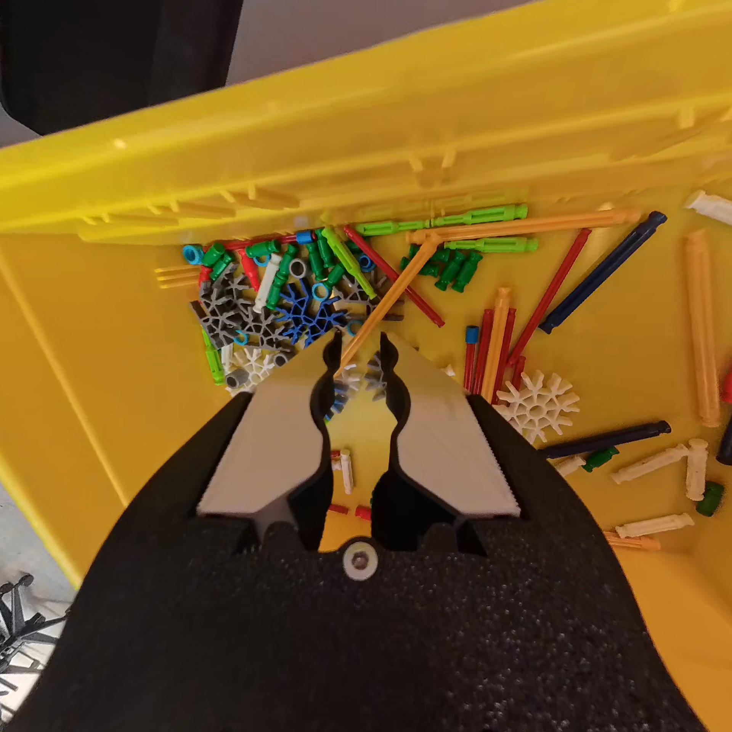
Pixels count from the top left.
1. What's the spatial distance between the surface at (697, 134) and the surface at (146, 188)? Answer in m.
Just about 0.120 m.
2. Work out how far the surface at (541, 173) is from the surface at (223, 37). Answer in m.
Around 0.144 m.
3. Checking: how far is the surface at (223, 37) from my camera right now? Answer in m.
Looks like 0.128 m.
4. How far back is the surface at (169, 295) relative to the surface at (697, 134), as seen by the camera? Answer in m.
Approximately 0.091 m.
